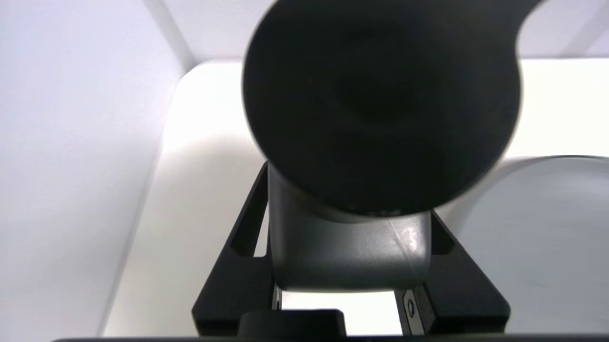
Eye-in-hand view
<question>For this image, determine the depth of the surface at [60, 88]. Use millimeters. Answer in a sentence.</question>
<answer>The range from the camera to the surface at [60, 88] is 225 mm.</answer>
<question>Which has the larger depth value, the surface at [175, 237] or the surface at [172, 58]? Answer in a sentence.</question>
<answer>Ranking the surface at [175, 237] and the surface at [172, 58] by depth, the farther comes out as the surface at [172, 58].</answer>
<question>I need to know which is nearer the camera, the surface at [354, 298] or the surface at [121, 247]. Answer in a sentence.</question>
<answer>Out of the surface at [354, 298] and the surface at [121, 247], closest to the camera is the surface at [354, 298].</answer>
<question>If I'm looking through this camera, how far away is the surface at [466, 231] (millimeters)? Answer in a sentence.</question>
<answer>The surface at [466, 231] is at a depth of 239 mm.</answer>
